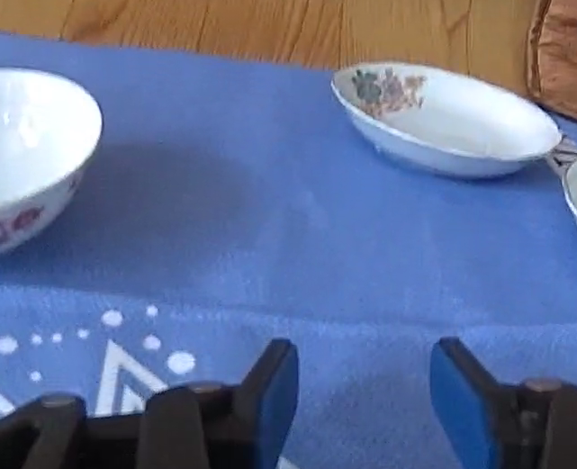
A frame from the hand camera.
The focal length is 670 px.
Range to the point at [261, 299]? Measure in millimetres.

By my estimate, the point at [261, 299] is 211 millimetres from the camera.

please estimate depth for the point at [144, 175]
Measure in millimetres.

Seen from the camera, the point at [144, 175] lies at a depth of 262 millimetres.

What is the depth value of the point at [300, 327]? Measure in millimetres.

The distance between the lens and the point at [300, 327] is 203 millimetres.

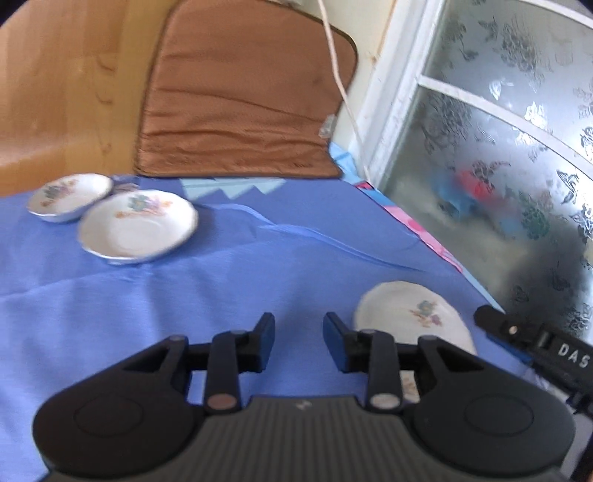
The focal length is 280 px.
Range to the white floral plate at [411, 315]? Measure in millimetres.

By my estimate, the white floral plate at [411, 315] is 219 millimetres from the camera.

please estimate depth for the point at [376, 72]
Measure in millimetres.

Seen from the camera, the point at [376, 72] lies at a depth of 495 millimetres.

What is the depth value of the point at [396, 246]? Measure in millimetres.

The distance between the lens and the point at [396, 246] is 328 millimetres.

